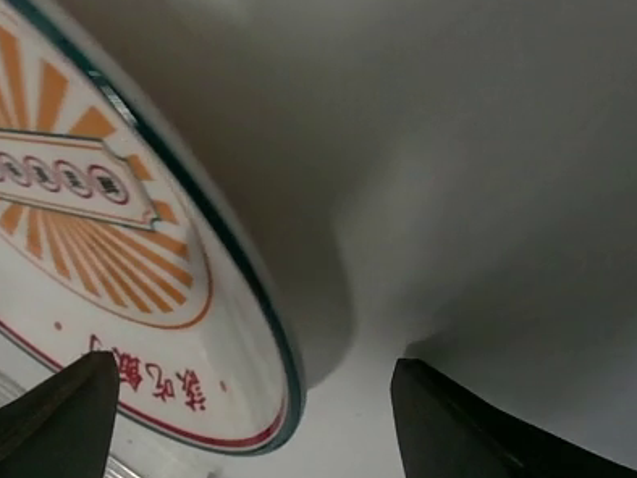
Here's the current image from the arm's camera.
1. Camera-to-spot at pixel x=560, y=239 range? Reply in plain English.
In camera coordinates, the spot at pixel x=560, y=239 has a depth of 4.1 inches.
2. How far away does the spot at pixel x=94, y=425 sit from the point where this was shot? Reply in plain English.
The distance between the lens and the spot at pixel x=94, y=425 is 4.8 inches.
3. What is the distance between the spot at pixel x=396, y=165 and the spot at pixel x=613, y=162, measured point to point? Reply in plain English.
In the real scene, the spot at pixel x=396, y=165 and the spot at pixel x=613, y=162 are separated by 1.3 inches, point to point.
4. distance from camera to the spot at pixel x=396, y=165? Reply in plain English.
From the viewpoint of this photo, the spot at pixel x=396, y=165 is 4.3 inches away.
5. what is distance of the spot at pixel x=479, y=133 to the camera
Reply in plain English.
Measured from the camera, the spot at pixel x=479, y=133 is 3.9 inches away.
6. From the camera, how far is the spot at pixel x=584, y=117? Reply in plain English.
In camera coordinates, the spot at pixel x=584, y=117 has a depth of 3.5 inches.
